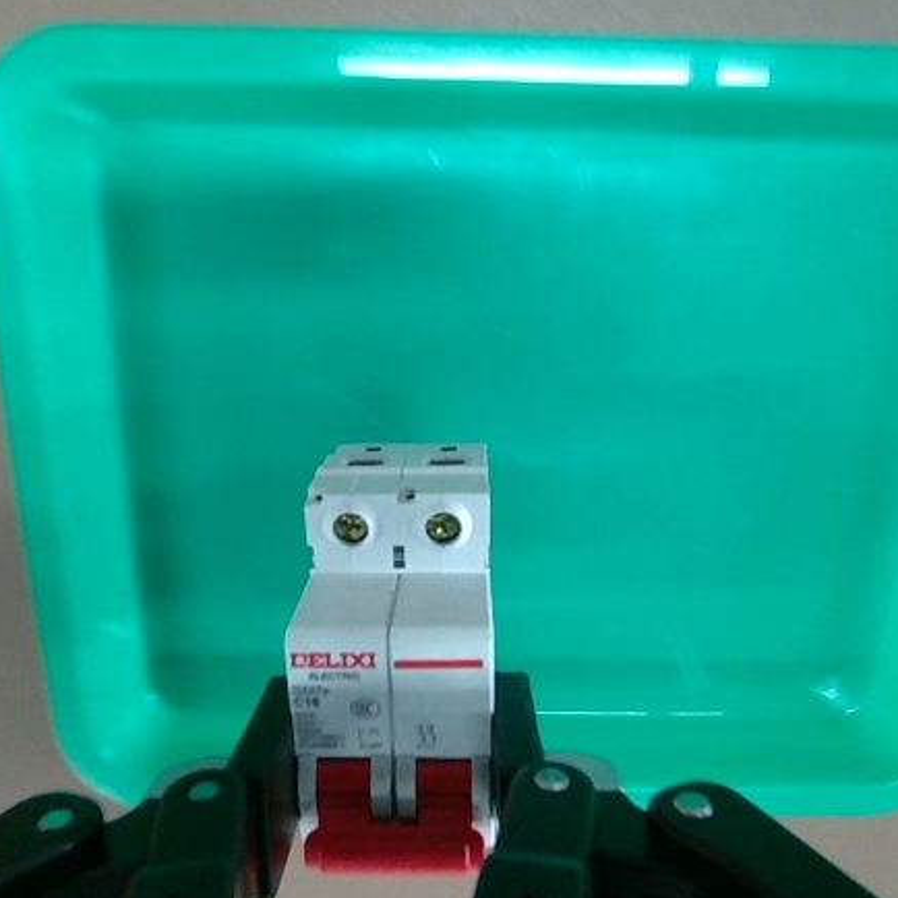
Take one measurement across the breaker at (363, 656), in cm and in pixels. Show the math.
Real span ≈ 3.5 cm
Opposite edges: (286, 656), (493, 656)
Span in the image = 493 − 286 = 207 px
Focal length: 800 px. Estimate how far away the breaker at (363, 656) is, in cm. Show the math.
Depth = focal length × real span ÷ span in the image = 800 × 3.5 ÷ 207 = 13.5 cm
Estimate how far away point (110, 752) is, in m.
0.288
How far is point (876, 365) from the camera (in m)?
0.272
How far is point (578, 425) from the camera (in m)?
0.278
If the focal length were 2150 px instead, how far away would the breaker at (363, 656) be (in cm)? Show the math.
Depth = focal length × real span ÷ span in the image = 2150 × 3.5 ÷ 207 = 36.4 cm
